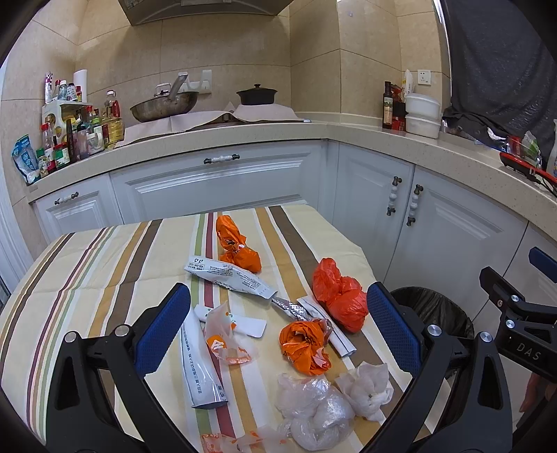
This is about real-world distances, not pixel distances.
**Question:** Let me check the distance from point [415, 284] to point [148, 267]. Roughly is fine.
**Answer:** 675 mm

**Question:** Point [204, 176] or point [125, 113], which one's closer?
**Answer:** Point [204, 176]

**Question:** Depth to point [415, 284], please. Roughly is fine.
**Answer:** 535 mm

**Question:** quick q: point [148, 267] farther from cam than point [408, 331]? Answer yes or no.
**Answer:** Yes

**Question:** What's the camera depth reading for point [106, 148]? Roughly is fine.
**Answer:** 666 mm

**Question:** What's the camera depth reading for point [118, 96]? Roughly is fine.
**Answer:** 761 mm

